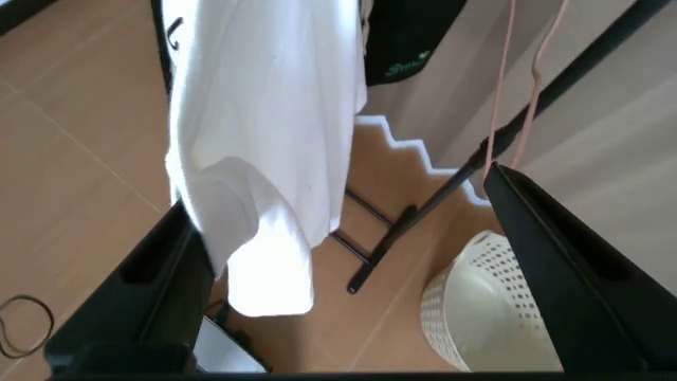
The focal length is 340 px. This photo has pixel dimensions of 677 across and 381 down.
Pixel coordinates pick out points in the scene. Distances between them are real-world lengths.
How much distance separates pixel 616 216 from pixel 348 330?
86.4cm

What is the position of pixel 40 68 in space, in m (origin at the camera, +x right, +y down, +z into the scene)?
(-1.125, -0.475, 1.316)

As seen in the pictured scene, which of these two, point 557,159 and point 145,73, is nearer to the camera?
point 557,159

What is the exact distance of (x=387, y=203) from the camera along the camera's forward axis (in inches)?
50.72

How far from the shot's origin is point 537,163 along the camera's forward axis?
1.005m

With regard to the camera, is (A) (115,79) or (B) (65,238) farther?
(A) (115,79)

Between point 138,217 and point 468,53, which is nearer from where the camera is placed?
point 468,53

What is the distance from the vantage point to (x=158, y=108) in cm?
133.1

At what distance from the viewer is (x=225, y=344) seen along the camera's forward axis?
85.7 centimetres

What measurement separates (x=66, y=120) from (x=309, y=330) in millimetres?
1161

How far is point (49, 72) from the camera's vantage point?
1314 mm

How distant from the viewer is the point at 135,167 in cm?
123.7

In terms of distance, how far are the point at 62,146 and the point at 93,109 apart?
174 millimetres

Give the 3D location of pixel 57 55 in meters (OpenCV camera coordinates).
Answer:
(-1.084, -0.535, 1.345)

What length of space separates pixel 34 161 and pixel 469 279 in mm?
1555

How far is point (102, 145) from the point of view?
124.7 cm

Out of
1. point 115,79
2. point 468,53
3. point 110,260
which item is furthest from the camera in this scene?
point 115,79

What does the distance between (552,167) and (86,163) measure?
5.009 feet

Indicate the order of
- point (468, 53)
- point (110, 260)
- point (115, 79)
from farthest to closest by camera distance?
point (115, 79)
point (110, 260)
point (468, 53)

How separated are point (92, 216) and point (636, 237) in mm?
1693

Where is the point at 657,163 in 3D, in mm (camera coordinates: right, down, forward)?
(743, -65, 779)

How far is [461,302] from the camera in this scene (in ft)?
3.780

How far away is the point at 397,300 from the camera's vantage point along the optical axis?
1.167 m
